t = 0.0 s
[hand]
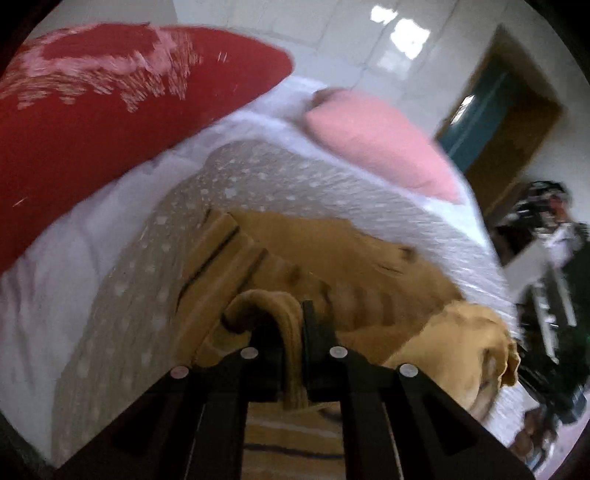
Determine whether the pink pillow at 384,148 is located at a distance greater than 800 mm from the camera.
No
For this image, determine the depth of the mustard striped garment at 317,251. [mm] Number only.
270
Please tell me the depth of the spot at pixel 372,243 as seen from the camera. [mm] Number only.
310
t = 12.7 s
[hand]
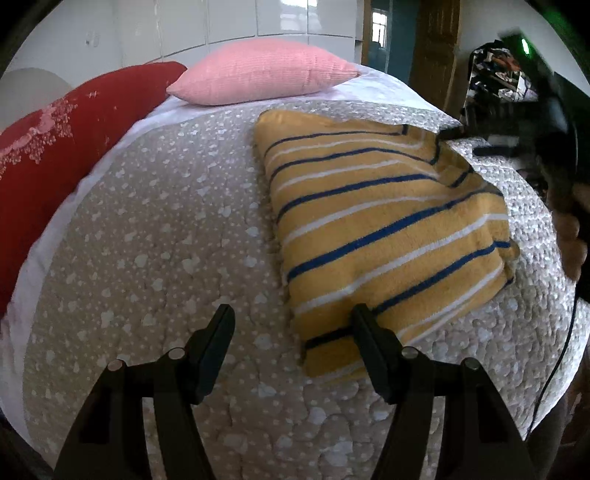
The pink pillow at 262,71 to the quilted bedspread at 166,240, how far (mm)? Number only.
390
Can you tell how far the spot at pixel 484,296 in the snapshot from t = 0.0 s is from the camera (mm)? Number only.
367
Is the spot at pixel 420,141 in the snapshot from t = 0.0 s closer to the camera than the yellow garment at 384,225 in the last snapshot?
No
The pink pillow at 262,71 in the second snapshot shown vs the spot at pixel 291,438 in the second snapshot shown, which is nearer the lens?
spot at pixel 291,438 in the second snapshot shown
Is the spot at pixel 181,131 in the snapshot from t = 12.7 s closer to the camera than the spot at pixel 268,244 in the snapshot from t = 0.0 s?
No
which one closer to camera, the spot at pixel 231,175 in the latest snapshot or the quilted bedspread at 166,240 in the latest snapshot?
quilted bedspread at 166,240 in the latest snapshot
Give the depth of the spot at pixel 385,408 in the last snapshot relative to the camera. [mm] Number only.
98
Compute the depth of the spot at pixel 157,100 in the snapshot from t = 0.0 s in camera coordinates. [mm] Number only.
206
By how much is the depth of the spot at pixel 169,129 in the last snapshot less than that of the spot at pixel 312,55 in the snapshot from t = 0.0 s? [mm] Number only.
946
